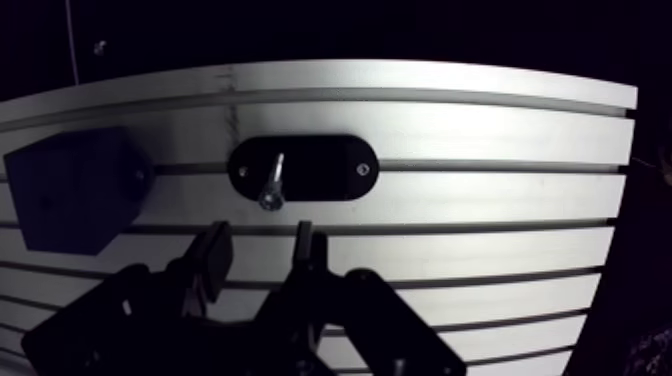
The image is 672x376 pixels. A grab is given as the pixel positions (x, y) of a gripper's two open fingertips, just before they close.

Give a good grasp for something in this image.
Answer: [[296, 225], [297, 133]]

